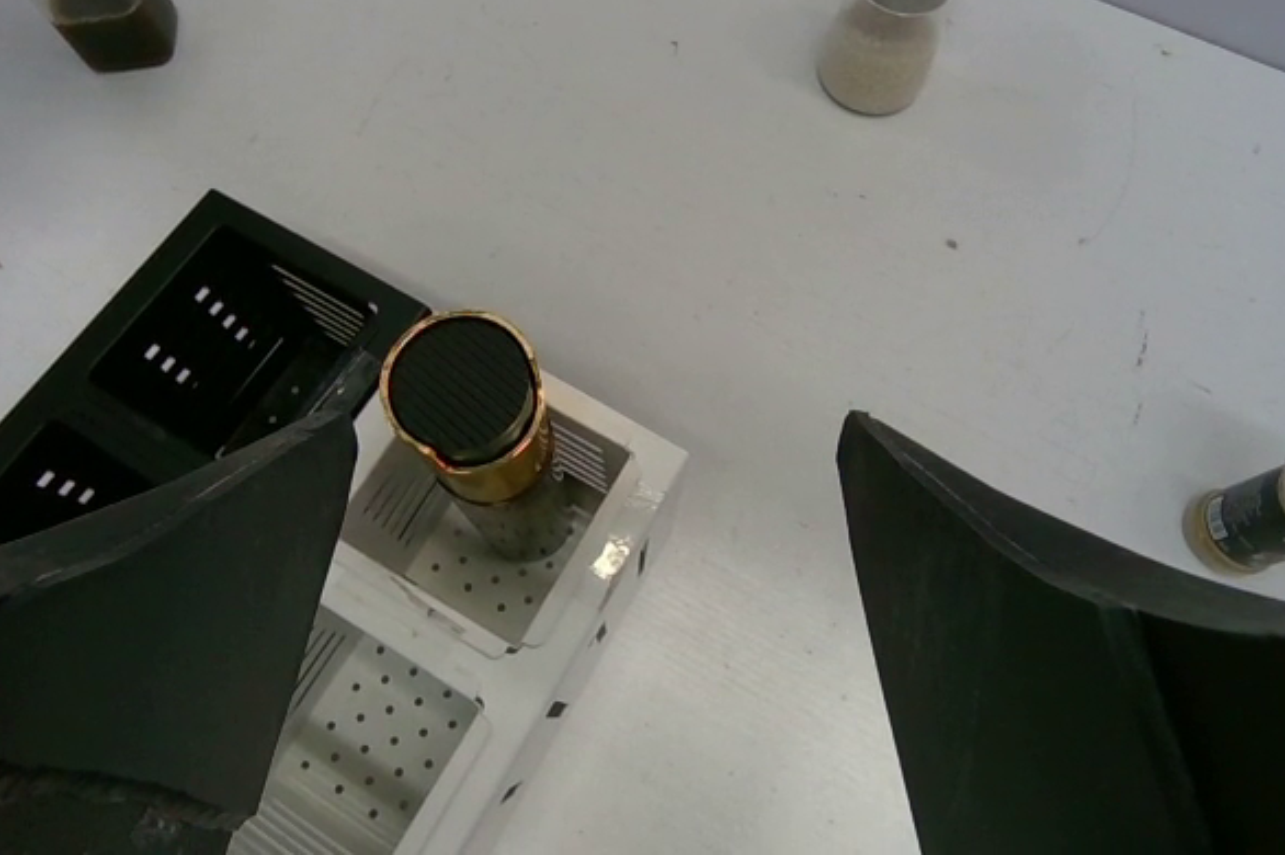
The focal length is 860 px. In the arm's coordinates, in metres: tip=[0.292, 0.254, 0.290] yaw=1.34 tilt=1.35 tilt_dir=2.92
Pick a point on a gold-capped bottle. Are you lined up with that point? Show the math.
Gold-capped bottle: at (461, 391)
Where the gripper would land, going straight down: (619, 595)
Gap right in the picture ≈ -0.041 m
Gap up in the picture ≈ 0.041 m
Picture right, in the arm's axes = (cos(yaw), sin(yaw)) = (cos(1.34), sin(1.34)) = (0.229, 0.973)
Picture up, in the arm's axes = (-sin(yaw), cos(yaw)) = (-0.973, 0.229)
Move = gap right × picture right + gap up × picture up = -0.041 × (0.229, 0.973) + 0.041 × (-0.973, 0.229) = (-0.049, -0.031) m
New position = tip + move = (0.292, 0.254) + (-0.049, -0.031) = (0.243, 0.223) m
Length of the move = √((-0.049)² + (-0.031)²) = 0.058 m
Lined up (within 0.02 m)? 0.058 ≥ 0.02, so no
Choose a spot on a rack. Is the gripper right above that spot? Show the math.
Rack: at (169, 275)
Where the gripper would land, going straight down: (619, 595)
Gap right in the picture ≈ -0.172 m
Gap up in the picture ≈ 0.115 m
Picture right, in the arm's axes = (cos(yaw), sin(yaw)) = (cos(1.34), sin(1.34)) = (0.229, 0.973)
Picture up, in the arm's axes = (-sin(yaw), cos(yaw)) = (-0.973, 0.229)
Move = gap right × picture right + gap up × picture up = -0.172 × (0.229, 0.973) + 0.115 × (-0.973, 0.229) = (-0.151, -0.141) m
New position = tip + move = (0.292, 0.254) + (-0.151, -0.141) = (0.141, 0.113) m
Length of the move = √((-0.151)² + (-0.141)²) = 0.207 m
Lined up (within 0.02 m)? 0.207 ≥ 0.02, so no
